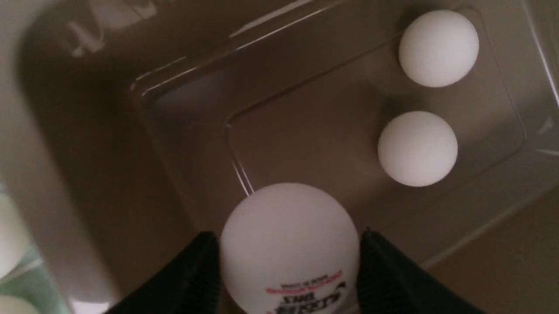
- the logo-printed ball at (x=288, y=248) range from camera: 9.7 centimeters
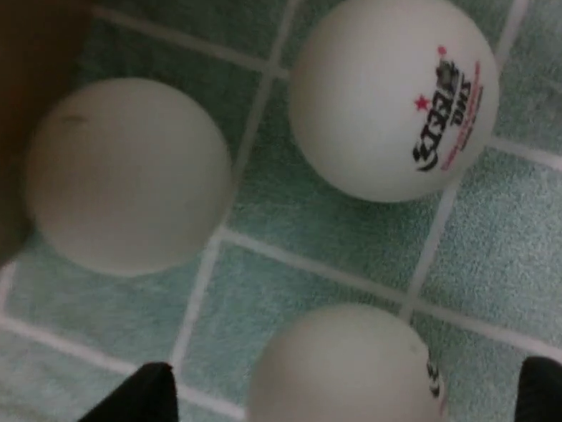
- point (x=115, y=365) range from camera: 16.2 centimeters
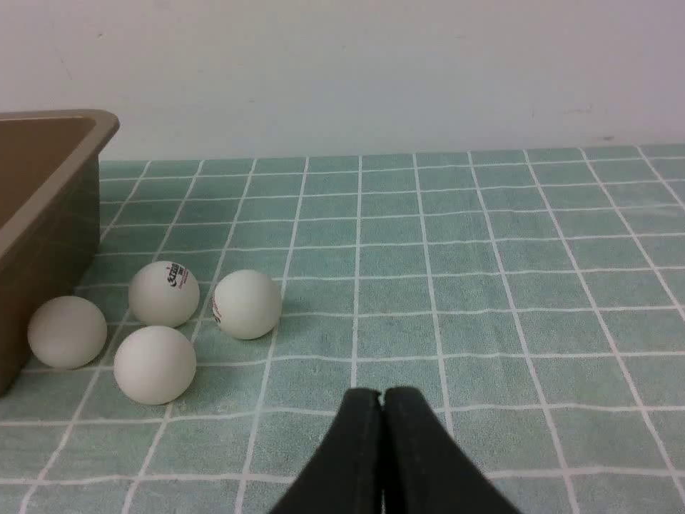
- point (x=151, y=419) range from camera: 33.4 centimeters
